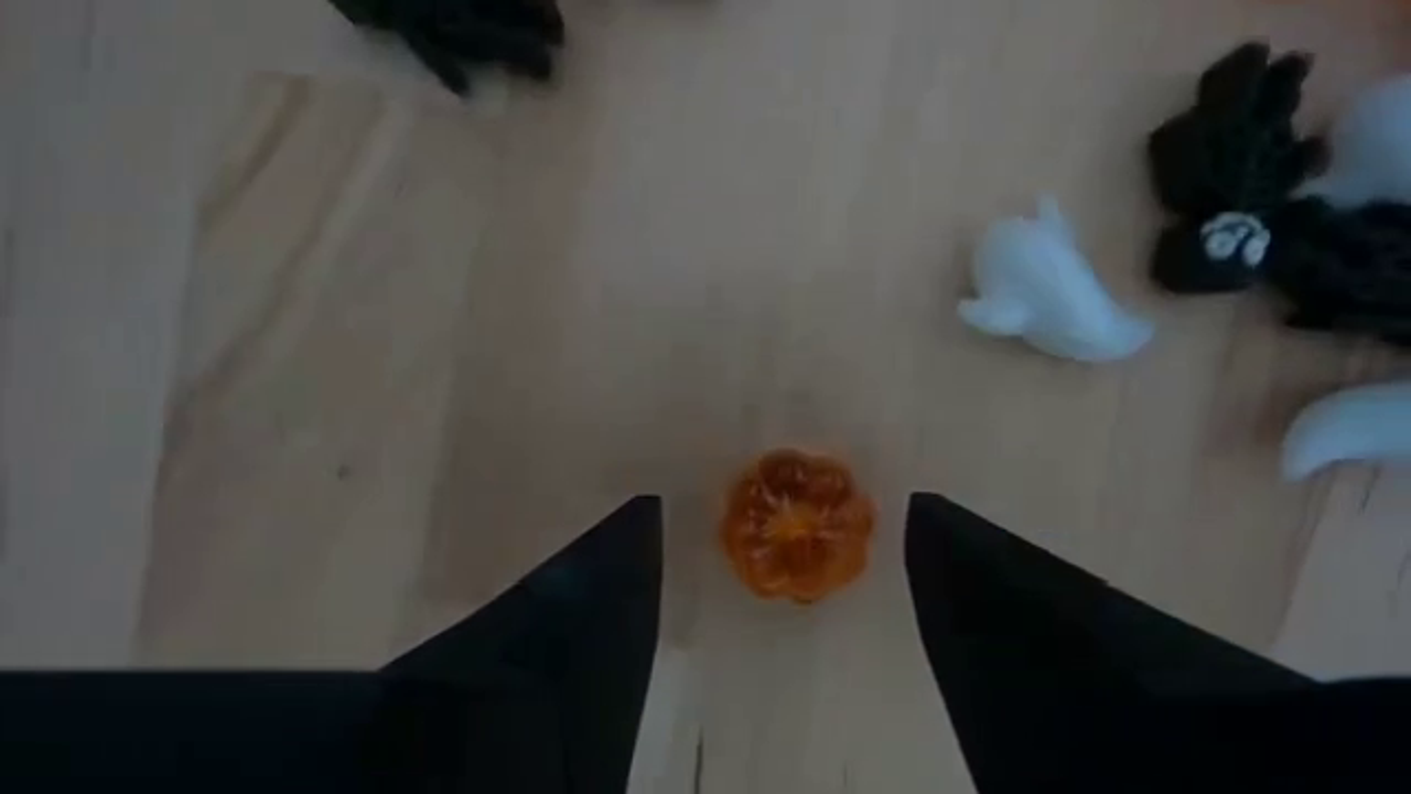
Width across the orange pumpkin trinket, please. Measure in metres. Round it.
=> 0.02 metres
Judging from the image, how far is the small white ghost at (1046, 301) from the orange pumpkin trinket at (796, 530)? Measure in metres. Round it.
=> 0.05 metres
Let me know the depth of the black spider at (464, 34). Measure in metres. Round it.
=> 0.10 metres
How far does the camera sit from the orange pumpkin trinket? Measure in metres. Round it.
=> 0.11 metres
